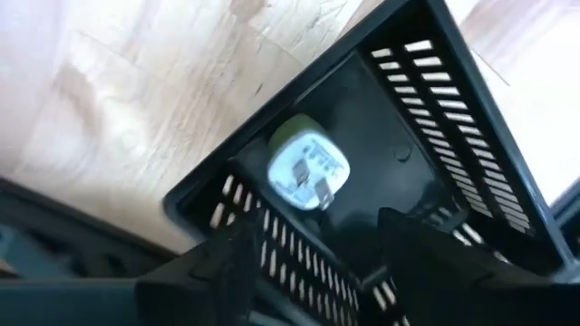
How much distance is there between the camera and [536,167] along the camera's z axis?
0.178m

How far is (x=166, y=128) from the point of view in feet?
0.463

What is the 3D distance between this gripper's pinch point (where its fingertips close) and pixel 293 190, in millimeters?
17

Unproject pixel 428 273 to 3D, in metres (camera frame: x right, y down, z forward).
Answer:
(0.034, 0.027, 0.074)

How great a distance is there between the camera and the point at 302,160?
113 mm

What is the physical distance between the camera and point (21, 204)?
0.132 m

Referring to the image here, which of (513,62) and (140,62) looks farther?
(513,62)

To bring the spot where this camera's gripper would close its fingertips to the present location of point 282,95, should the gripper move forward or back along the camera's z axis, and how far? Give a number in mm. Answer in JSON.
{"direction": "back", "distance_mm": 20}

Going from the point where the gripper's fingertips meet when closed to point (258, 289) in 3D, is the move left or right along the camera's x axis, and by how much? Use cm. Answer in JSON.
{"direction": "left", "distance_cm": 2.4}

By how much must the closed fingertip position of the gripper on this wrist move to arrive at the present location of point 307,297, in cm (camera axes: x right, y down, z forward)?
(-0.3, 4.4, 3.1)

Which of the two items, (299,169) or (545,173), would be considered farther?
(545,173)

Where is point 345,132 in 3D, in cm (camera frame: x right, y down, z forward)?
(2.7, -1.7, 15.0)

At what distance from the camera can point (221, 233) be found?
0.264ft

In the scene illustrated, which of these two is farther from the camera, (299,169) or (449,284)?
(299,169)

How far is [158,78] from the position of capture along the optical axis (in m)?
0.132

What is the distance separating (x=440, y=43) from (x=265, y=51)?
74mm

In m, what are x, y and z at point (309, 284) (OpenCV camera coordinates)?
(0.009, 0.060, 0.147)

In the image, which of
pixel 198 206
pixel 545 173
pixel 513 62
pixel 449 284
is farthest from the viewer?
pixel 545 173

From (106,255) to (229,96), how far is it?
0.320ft

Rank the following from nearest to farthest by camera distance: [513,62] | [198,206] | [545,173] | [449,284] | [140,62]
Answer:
[449,284] < [198,206] < [140,62] < [513,62] < [545,173]

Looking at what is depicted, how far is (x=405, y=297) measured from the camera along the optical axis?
0.086m

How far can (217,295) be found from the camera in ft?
0.199

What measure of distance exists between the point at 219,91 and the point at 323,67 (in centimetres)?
6.6

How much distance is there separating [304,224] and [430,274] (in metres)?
0.100

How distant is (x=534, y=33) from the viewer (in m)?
0.147

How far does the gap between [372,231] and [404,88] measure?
86 millimetres

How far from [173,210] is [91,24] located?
90 millimetres
